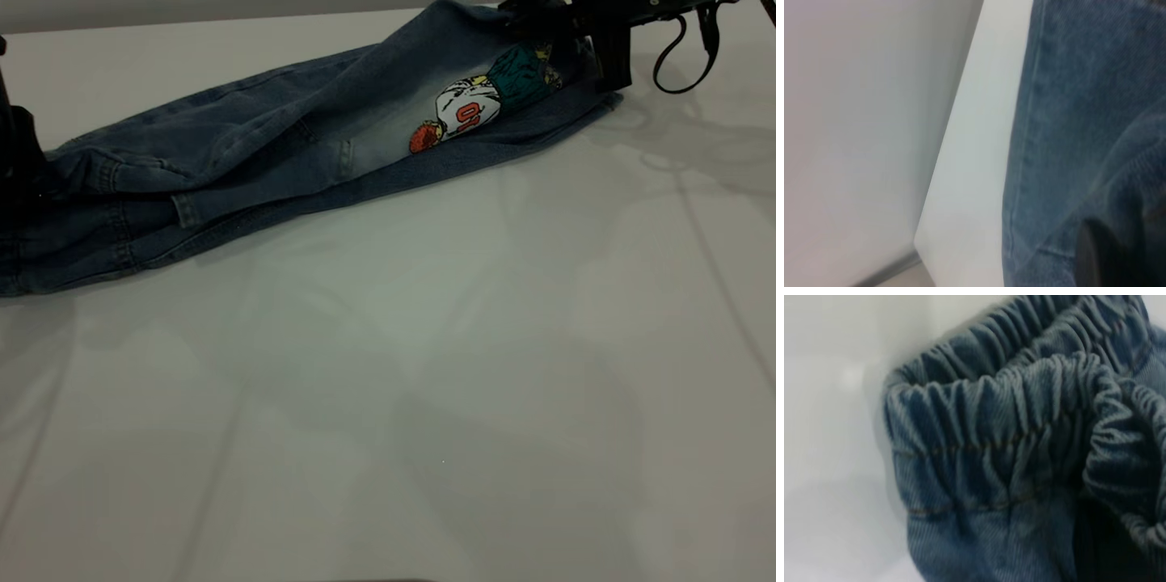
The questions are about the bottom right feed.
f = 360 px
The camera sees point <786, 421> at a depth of 4.0 inches.
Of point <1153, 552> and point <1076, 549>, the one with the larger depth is point <1076, 549>.
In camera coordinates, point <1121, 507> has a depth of 4.5 inches.
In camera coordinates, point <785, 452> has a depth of 4.1 inches.
